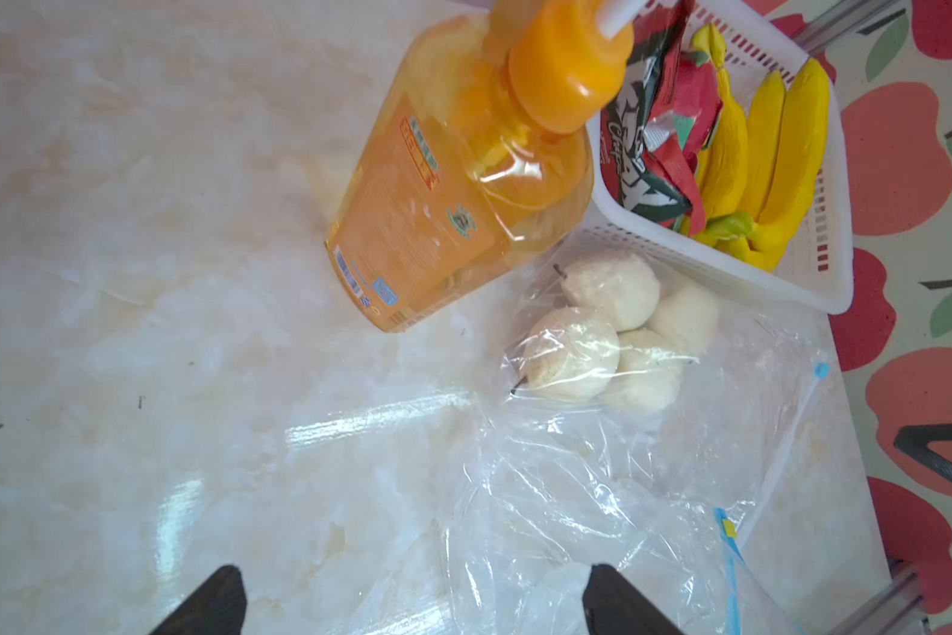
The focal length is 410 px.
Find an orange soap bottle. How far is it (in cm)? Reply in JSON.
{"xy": [468, 192], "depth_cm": 15.6}
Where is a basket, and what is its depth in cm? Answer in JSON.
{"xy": [821, 239], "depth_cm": 42.9}
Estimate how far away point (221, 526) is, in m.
0.27
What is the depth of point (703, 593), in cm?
42.2
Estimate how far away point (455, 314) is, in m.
0.35
